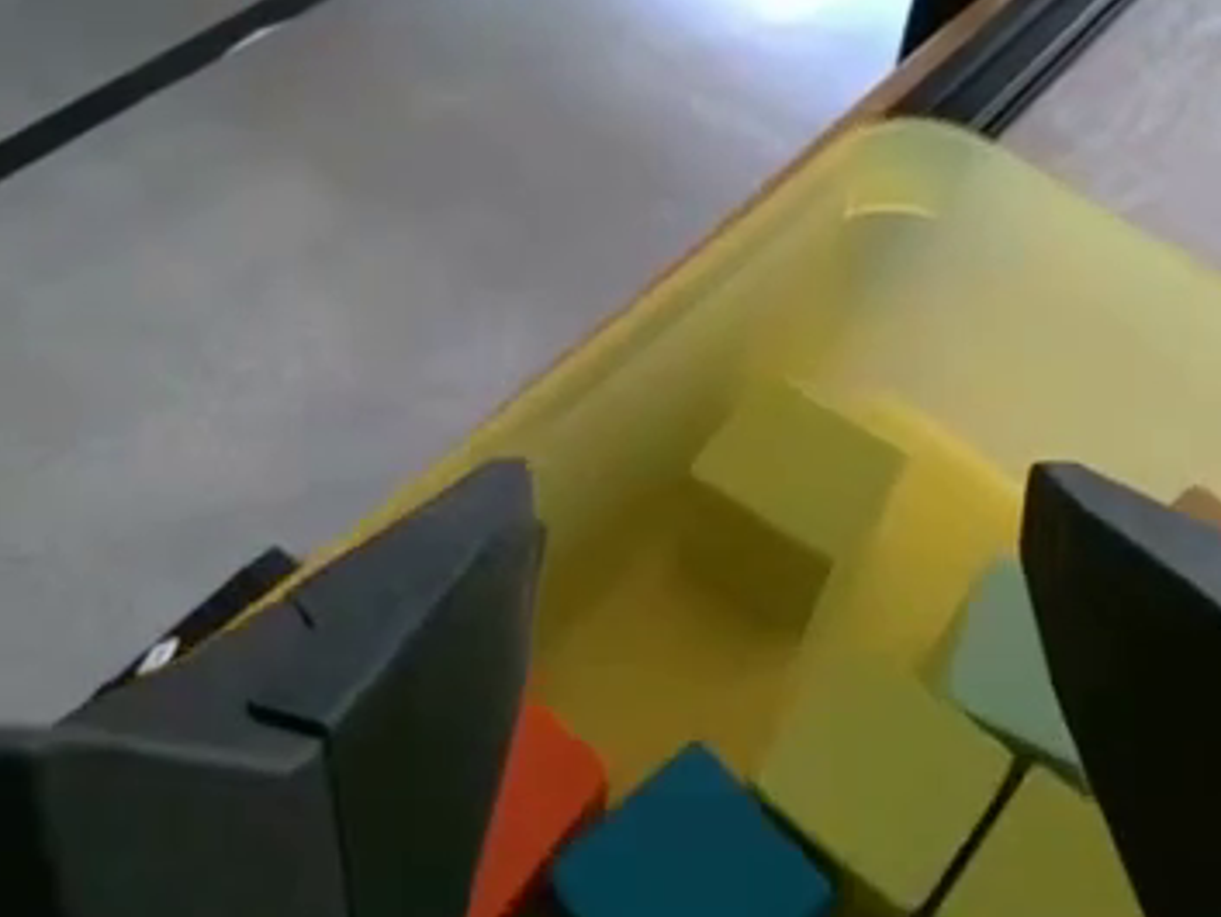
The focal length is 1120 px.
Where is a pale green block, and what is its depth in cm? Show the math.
Location: (880, 773)
Edge pixels: (789, 714), (959, 851)
Size in the image = √((959 − 789)² + (851 − 714)²) = 218 px
Real size ≈ 3.0 cm
Distance = focal length × real size / size in the image = 1120 × 3.0 / 218 = 15.4 cm
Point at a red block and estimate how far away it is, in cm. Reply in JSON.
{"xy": [555, 776], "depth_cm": 16.4}
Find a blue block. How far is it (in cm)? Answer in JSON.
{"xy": [686, 866], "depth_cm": 15.7}
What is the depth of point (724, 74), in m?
1.676
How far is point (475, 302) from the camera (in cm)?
136.9
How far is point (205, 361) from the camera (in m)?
1.292
